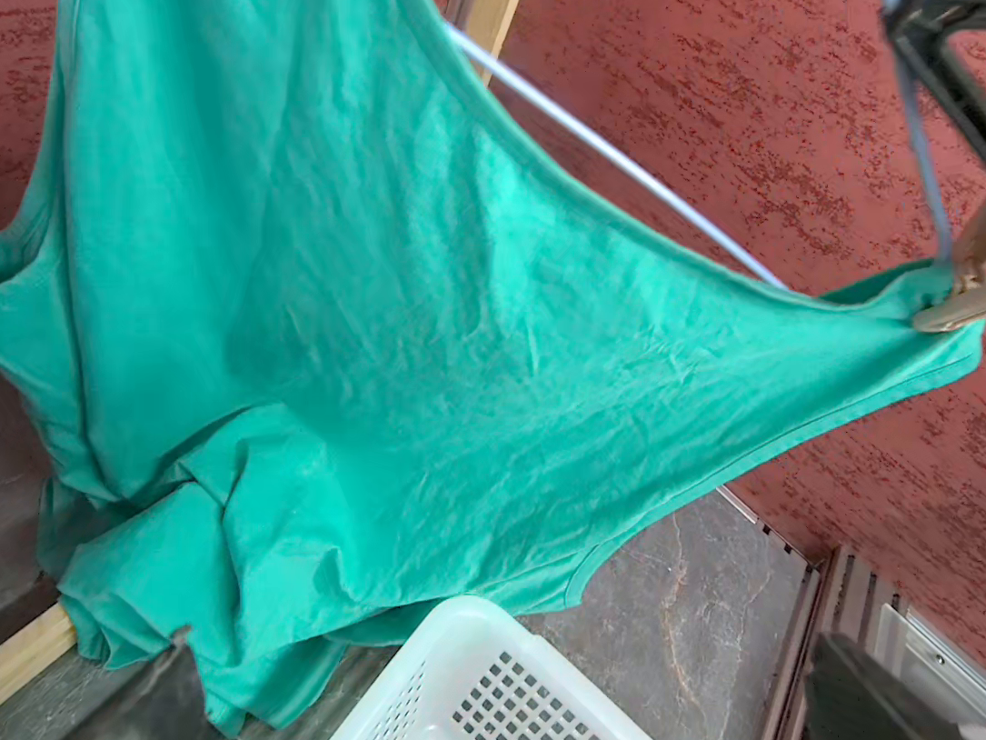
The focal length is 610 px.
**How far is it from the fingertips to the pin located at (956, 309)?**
About 8.7 in straight-line.

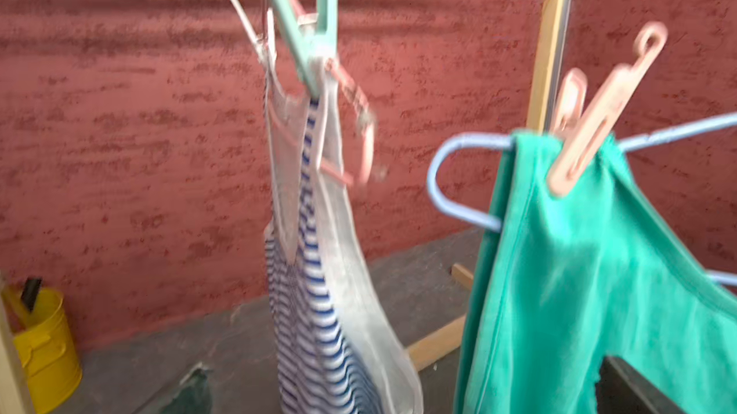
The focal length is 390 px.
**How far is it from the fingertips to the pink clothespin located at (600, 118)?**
About 5.0 in straight-line.

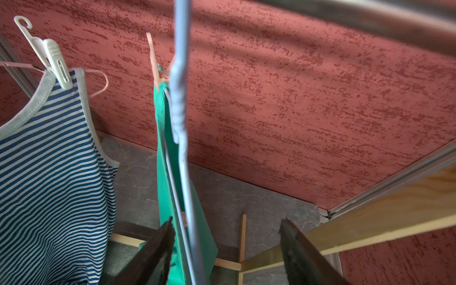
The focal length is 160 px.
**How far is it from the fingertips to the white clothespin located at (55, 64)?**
About 10.6 in straight-line.

